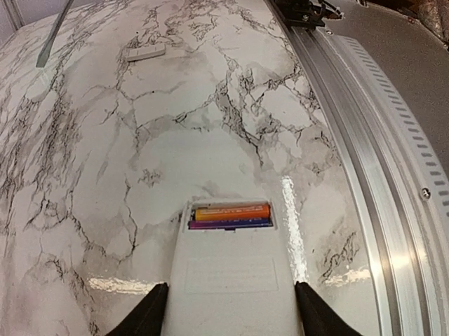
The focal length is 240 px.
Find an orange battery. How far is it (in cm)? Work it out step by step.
Pixel: (253, 211)
Edges: (195, 214), (269, 210)
Span in pixels = sqrt((269 - 195)^2 + (214 - 210)^2) = 74 px
Physical span ≈ 4.2 cm
Depth = focal length * physical span / span in pixels = 240 * 4.2 / 74 = 13.6 cm
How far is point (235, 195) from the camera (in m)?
0.157
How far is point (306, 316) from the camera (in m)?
0.080
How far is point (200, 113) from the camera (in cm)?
19.8
